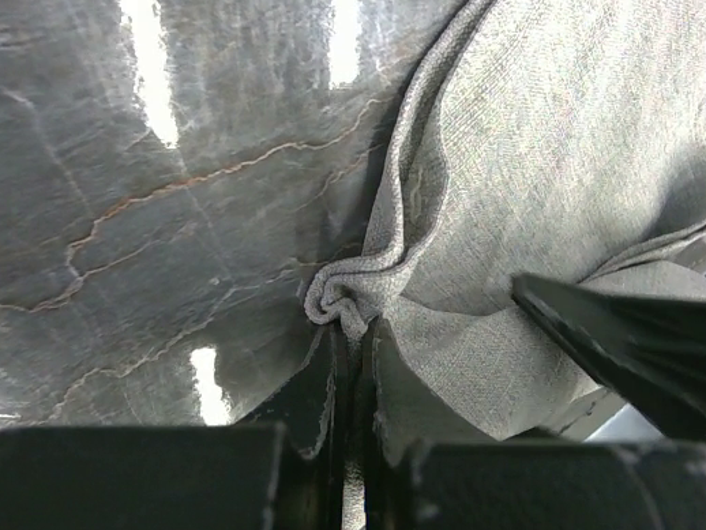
Question: Tell me the distance between the camera and the spot at pixel (228, 453). Answer in a sentence.
Answer: From where the picture was taken, the spot at pixel (228, 453) is about 33mm away.

Question: Tell me the distance between the camera and the spot at pixel (462, 315). Answer in a sentence.
Answer: From where the picture was taken, the spot at pixel (462, 315) is about 177mm away.

Question: Tell me the distance between the camera and the spot at pixel (609, 214). Answer in a sentence.
Answer: From where the picture was taken, the spot at pixel (609, 214) is about 217mm away.

Question: Tell me the distance between the camera and the spot at pixel (263, 166). Answer in a sentence.
Answer: From where the picture was taken, the spot at pixel (263, 166) is about 112mm away.

